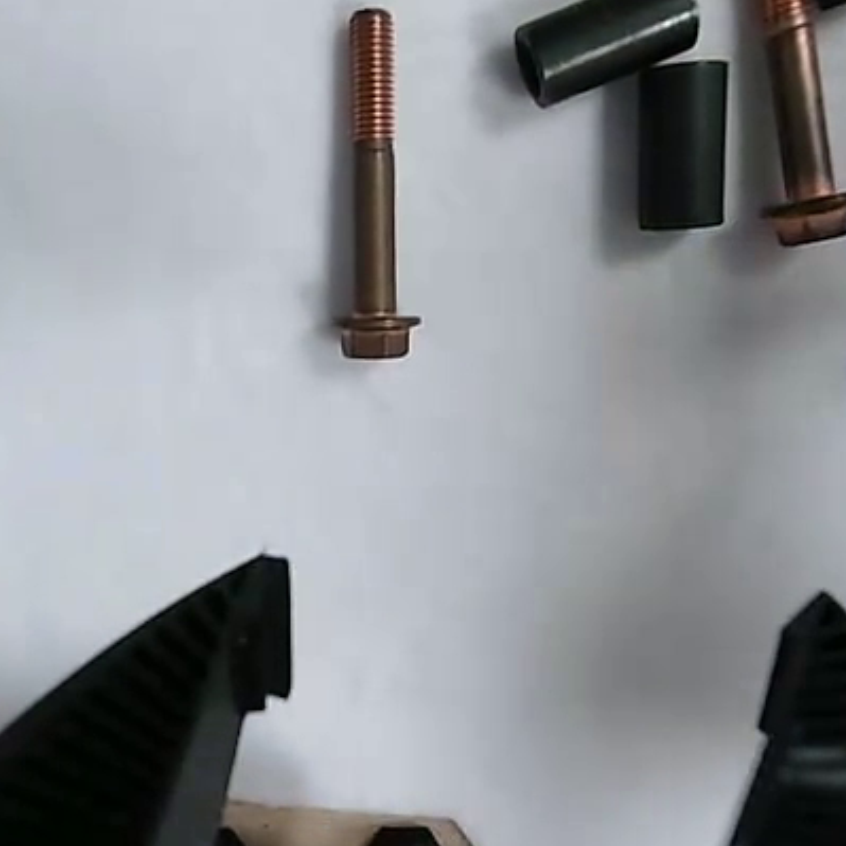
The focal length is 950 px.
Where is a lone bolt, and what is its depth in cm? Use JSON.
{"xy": [376, 179], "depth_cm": 21.3}
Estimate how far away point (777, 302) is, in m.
0.224
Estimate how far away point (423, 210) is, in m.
0.219
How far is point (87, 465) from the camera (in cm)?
23.3
